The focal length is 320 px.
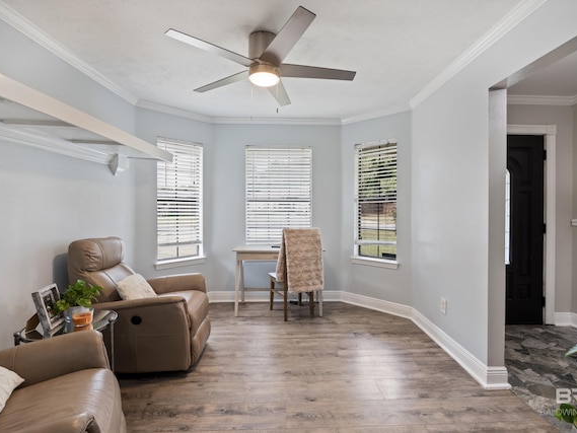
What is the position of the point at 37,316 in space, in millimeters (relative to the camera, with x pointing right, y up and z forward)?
(-1635, -654, 2144)

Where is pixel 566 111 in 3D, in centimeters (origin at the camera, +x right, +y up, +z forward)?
(305, 116, 341)

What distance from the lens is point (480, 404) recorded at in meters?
2.09

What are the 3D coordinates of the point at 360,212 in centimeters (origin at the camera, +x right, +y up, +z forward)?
(99, 6, 433)

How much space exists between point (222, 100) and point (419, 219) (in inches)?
105

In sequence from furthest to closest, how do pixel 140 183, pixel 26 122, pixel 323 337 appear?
pixel 140 183, pixel 323 337, pixel 26 122

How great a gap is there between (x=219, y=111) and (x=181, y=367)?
305cm

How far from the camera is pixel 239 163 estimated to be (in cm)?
452

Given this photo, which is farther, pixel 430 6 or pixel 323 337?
pixel 323 337

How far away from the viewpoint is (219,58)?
270cm

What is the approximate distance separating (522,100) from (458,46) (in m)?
1.57

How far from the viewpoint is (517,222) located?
3462 millimetres

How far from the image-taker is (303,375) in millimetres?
2482

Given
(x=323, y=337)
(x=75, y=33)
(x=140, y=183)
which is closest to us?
(x=75, y=33)

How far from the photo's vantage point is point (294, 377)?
2.45 meters

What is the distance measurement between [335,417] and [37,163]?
273 cm

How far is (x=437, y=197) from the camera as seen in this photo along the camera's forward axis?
310 centimetres

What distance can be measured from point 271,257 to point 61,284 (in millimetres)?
2111

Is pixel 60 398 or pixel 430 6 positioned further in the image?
pixel 430 6

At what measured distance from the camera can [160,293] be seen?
10.1ft

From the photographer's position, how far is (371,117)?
13.6 feet

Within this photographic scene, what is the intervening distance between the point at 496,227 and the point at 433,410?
4.36 feet

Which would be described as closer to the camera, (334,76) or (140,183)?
(334,76)
